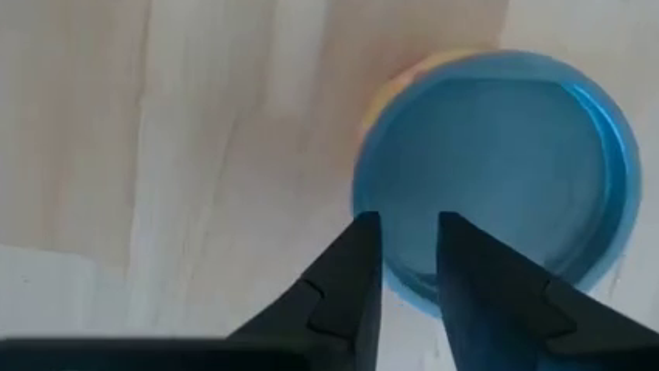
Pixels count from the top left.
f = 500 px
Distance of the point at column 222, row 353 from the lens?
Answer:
3.5 centimetres
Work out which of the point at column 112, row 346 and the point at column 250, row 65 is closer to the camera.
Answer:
The point at column 112, row 346
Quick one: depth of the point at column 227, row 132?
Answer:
14.0 centimetres
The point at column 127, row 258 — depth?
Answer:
15.2 centimetres
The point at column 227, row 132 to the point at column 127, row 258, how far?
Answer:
4.9 centimetres
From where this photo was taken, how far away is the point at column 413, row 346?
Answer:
15.6 centimetres
